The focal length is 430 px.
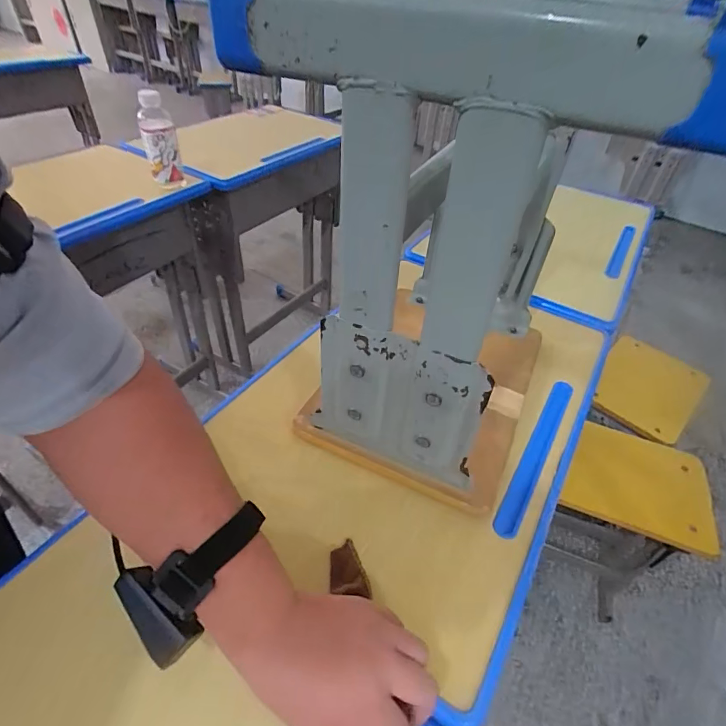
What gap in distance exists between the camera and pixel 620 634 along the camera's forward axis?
102.5 centimetres

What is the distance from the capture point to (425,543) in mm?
420

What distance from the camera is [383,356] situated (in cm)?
37.7

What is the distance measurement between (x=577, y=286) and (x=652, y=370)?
1.679 feet

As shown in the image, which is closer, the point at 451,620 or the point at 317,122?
the point at 451,620

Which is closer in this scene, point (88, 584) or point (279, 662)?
point (279, 662)

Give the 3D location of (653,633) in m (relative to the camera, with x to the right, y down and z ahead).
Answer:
(0.694, 0.645, 1.036)

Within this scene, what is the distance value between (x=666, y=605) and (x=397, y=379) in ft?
3.81

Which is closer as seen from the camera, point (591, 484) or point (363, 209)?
point (591, 484)

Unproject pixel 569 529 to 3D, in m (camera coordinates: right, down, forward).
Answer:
(0.534, 0.430, 1.121)

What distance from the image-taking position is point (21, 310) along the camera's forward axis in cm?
22.1

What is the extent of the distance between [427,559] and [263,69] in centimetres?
41.2

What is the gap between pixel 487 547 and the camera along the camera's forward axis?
42.4 centimetres

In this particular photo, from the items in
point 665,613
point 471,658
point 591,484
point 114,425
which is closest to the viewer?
point 114,425

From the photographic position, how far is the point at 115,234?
94.5 centimetres

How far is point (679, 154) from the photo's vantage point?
58.09 inches

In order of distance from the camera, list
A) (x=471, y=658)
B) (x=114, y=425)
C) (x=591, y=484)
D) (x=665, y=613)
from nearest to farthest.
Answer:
1. (x=114, y=425)
2. (x=471, y=658)
3. (x=591, y=484)
4. (x=665, y=613)

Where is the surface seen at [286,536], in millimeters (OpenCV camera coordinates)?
(-74, 168, 422)

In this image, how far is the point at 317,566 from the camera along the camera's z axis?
40.3 cm

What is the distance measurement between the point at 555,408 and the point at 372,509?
0.891 feet

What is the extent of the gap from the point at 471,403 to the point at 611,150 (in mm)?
1600

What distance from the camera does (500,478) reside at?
45.9 centimetres

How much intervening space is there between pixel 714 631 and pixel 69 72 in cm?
292.5
